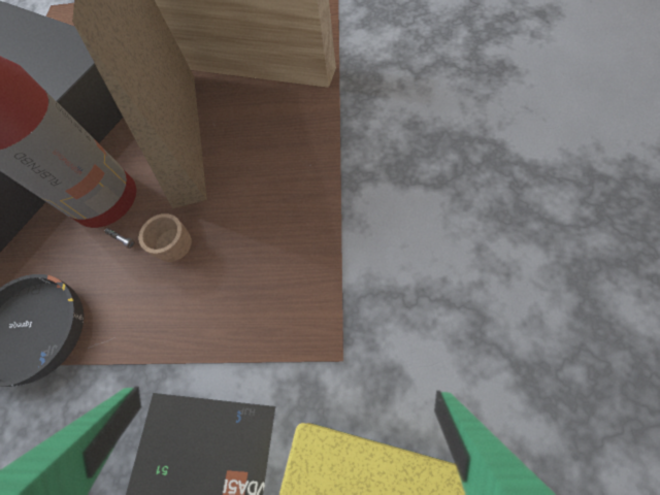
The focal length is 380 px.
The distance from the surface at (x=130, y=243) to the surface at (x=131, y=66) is 131 mm.
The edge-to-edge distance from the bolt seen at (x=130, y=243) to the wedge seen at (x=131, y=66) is 38 mm.
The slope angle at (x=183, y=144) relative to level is 90°.
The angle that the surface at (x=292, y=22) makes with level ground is 90°.
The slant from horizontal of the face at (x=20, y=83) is 65°.
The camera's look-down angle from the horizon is 65°.
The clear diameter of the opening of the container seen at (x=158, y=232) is 26 mm.
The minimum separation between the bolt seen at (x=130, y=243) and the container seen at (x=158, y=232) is 16 mm.
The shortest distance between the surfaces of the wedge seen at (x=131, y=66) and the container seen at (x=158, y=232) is 18 mm.
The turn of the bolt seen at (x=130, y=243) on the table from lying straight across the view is 29°.
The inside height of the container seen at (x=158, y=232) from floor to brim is 17 mm.
